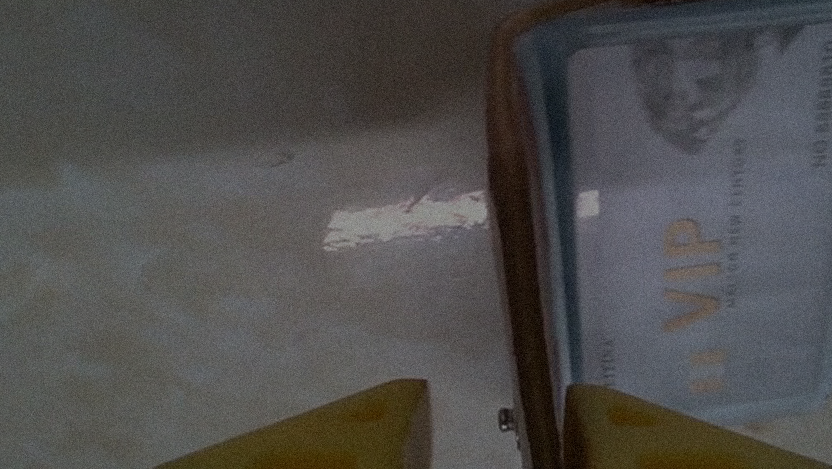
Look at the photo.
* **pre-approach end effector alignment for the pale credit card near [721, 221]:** Right by 1.8 in, then up by 0.2 in.
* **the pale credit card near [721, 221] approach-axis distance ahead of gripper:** 1.8 in.
